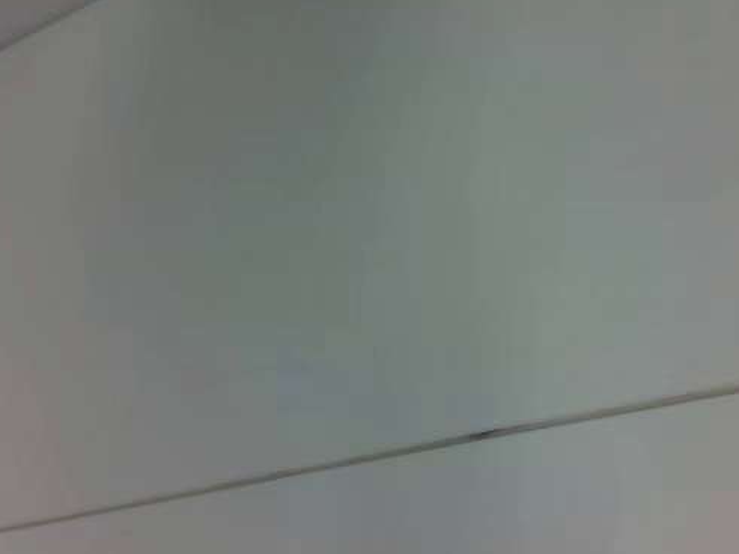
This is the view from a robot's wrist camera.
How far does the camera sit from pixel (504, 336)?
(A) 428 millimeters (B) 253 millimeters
A
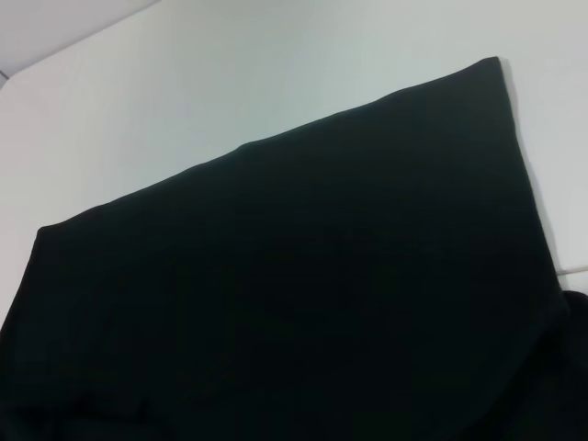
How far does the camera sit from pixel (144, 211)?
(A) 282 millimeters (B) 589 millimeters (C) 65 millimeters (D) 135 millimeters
B
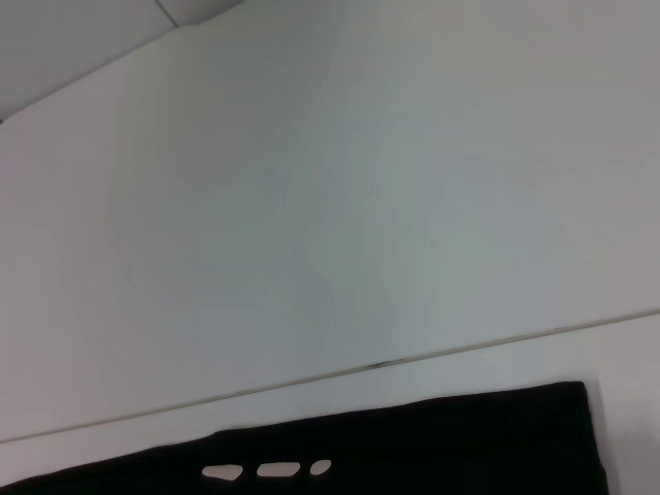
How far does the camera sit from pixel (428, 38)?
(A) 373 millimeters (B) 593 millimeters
B
